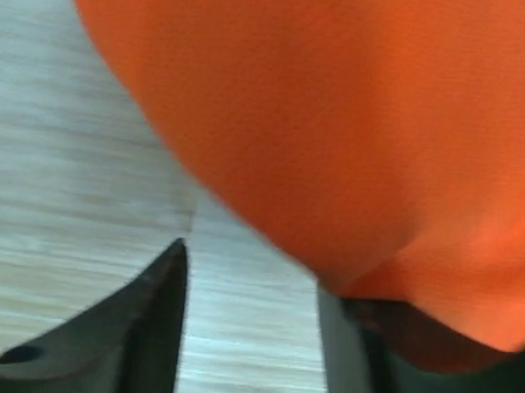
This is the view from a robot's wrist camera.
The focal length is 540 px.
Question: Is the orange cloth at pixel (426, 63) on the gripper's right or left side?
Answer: Right.

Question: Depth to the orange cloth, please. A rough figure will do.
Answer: 5 inches.

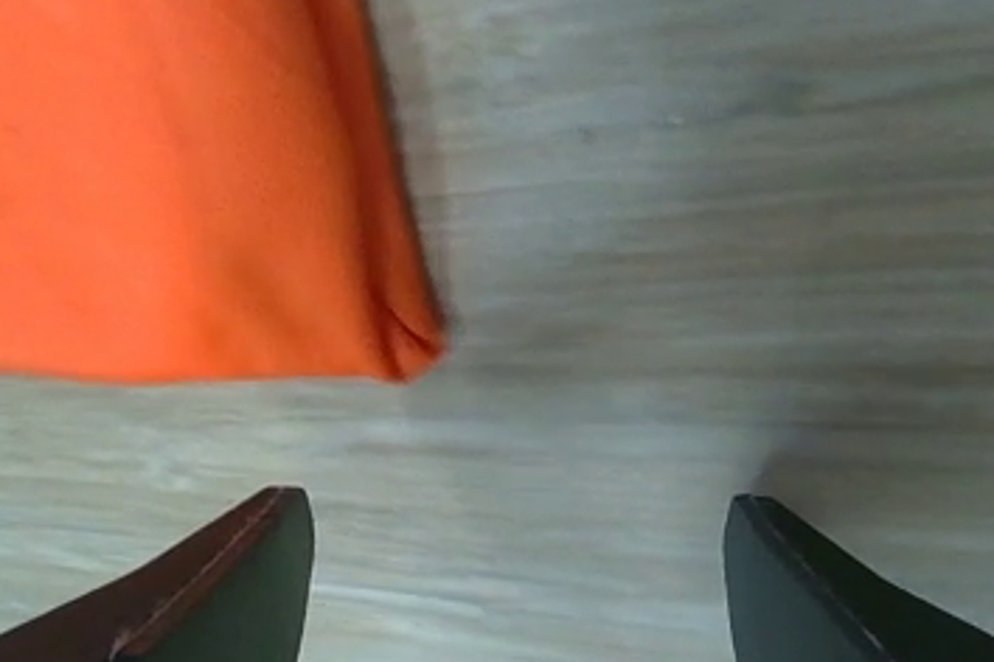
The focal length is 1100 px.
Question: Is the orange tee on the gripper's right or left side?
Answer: Left.

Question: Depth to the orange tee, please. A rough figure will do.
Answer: 6 inches.

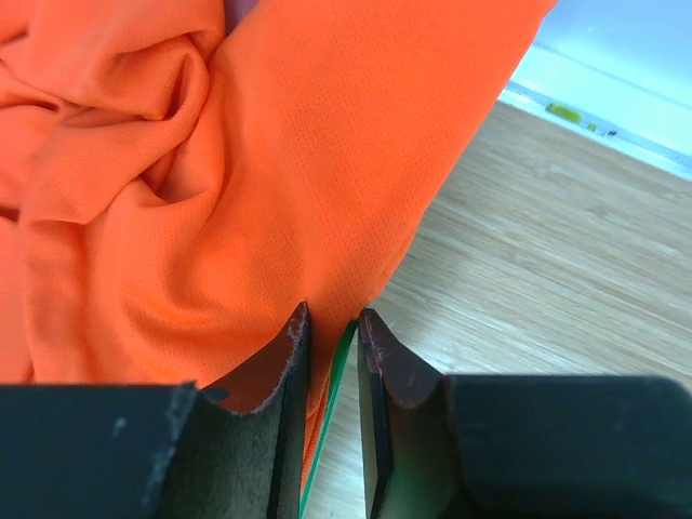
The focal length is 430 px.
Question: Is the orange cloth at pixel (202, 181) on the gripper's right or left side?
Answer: Left.

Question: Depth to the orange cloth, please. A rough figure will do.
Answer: 7 inches.

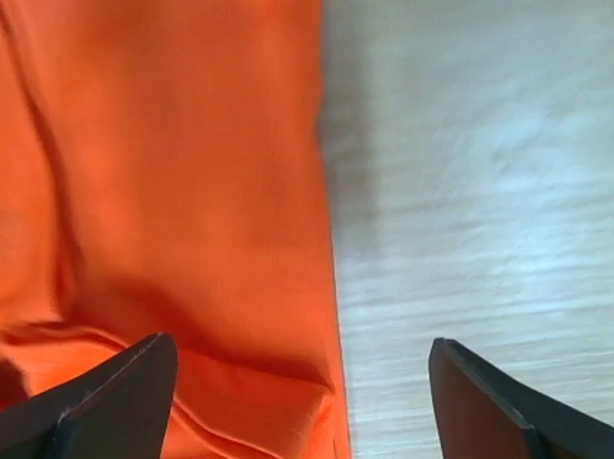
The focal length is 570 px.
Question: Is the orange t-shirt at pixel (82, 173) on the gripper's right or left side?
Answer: Left.

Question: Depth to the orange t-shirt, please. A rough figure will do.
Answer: 7 inches.

